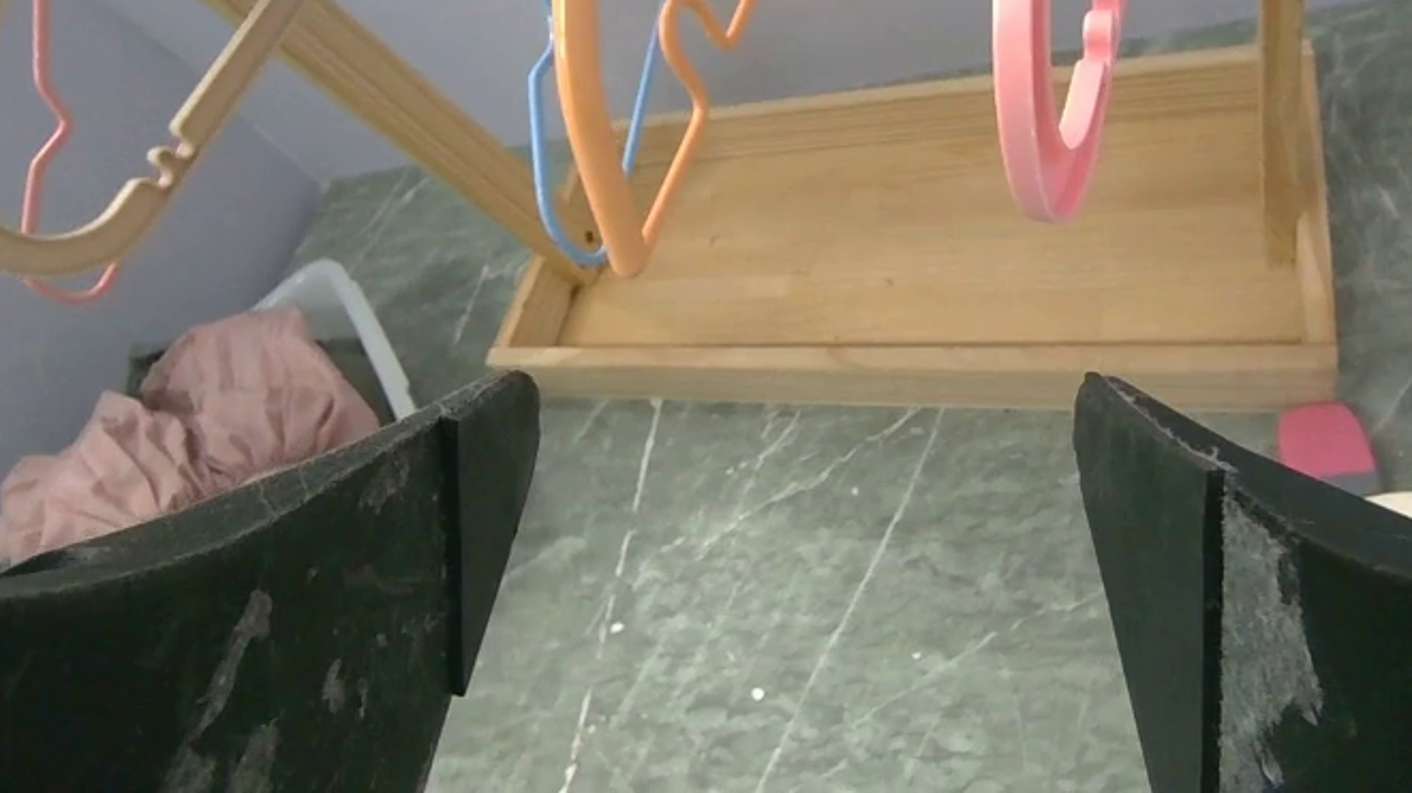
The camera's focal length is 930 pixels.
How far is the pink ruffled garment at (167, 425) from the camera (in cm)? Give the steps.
Real size ≈ 23.1 cm
Edges: (1, 490), (330, 363)
Size in pixels = √((330 - 1)² + (490 - 363)²) = 353 px
Distance from the camera = focal length · real size / size in pixels = 930 · 23.1 / 353 = 60.9 cm
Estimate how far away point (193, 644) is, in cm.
7.0
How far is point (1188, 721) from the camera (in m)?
0.10
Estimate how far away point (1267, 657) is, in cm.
8.1
